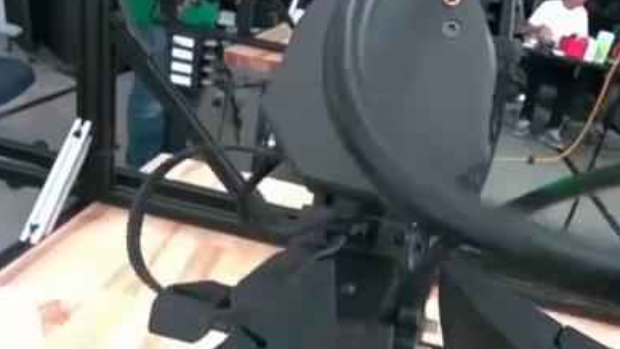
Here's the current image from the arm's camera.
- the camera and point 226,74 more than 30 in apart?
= Yes
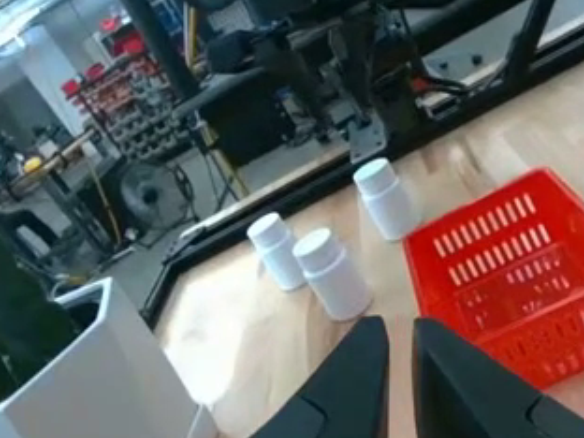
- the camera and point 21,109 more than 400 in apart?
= No
